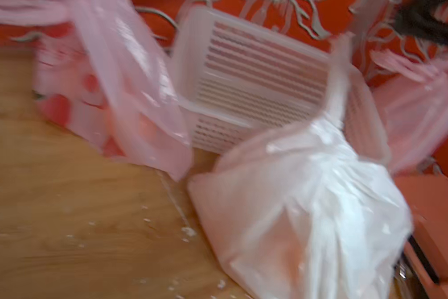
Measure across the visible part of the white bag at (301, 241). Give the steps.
Physical size: about 20.9 cm
Endpoints: (223, 268), (407, 205)
Size in pixels = sqrt((407 - 223)^2 + (268 - 205)^2) = 194 px
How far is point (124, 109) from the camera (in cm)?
33.9
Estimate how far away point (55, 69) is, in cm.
35.2
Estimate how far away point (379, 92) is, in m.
0.548
